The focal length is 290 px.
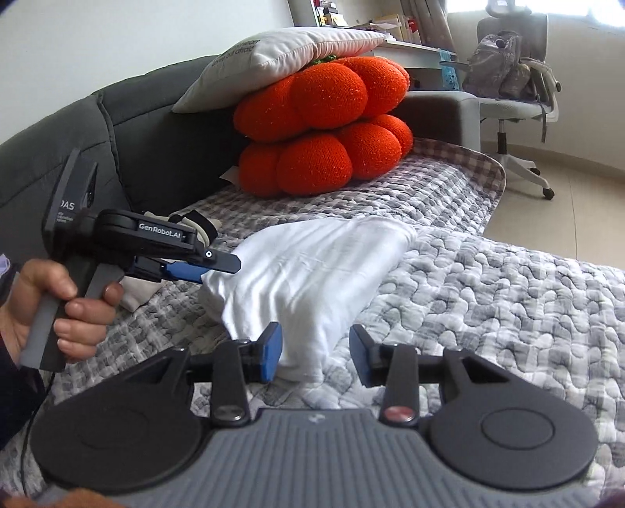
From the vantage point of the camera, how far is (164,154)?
23.80 inches

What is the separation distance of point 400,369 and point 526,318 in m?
0.171

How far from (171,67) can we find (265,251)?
29.64 inches

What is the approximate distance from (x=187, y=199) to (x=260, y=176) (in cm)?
24.7

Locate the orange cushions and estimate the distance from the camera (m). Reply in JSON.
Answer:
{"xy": [324, 124], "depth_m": 0.458}

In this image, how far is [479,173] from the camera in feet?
1.710

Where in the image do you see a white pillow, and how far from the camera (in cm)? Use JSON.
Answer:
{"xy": [281, 55], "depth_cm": 39.0}

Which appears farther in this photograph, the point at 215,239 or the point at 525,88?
the point at 525,88

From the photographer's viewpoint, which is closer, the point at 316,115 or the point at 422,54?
the point at 316,115

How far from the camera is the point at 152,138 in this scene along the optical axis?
23.18 inches

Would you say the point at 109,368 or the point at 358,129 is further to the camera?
the point at 358,129

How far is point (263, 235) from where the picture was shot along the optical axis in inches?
13.00

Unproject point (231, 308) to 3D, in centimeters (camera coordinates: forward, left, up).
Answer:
(23.3, 6.8, -4.1)

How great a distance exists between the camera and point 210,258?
24.4cm

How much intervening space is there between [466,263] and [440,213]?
0.711 ft

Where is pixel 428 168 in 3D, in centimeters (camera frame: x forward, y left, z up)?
(52.4, -22.7, 18.0)

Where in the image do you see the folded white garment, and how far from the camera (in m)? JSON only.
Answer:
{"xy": [313, 270], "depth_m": 0.252}

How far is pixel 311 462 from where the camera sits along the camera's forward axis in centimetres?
4.3

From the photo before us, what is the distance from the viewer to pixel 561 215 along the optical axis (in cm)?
92.6

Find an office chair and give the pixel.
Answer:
[534,43]

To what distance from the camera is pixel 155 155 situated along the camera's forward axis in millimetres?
595
